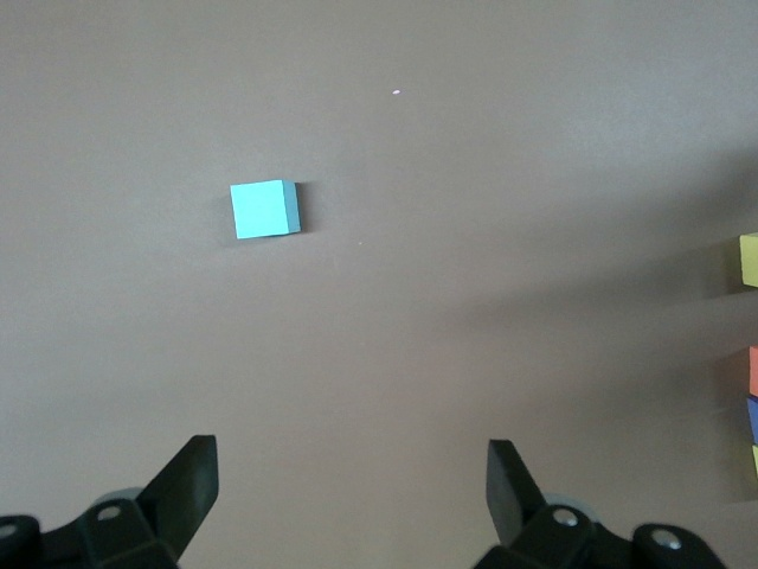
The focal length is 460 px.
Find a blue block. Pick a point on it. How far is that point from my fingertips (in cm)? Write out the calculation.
Where the fingertips would meet: at (353, 463), depth ≈ 16.4 cm
Blue block: at (264, 206), depth ≈ 50.3 cm
Forward = object depth - fingertip depth = 50.3 - 16.4 = 33.9 cm
Right of the fingertips ≈ -11.9 cm
Down from the fingertips ≈ -15.3 cm
Straight-line distance = √(forward² + right² + down²) = √(33.9² + (-11.9)² + (-15.3)²) = 39.1 cm
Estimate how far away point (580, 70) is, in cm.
51.8
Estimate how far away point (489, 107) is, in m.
0.530
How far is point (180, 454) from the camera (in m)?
0.134
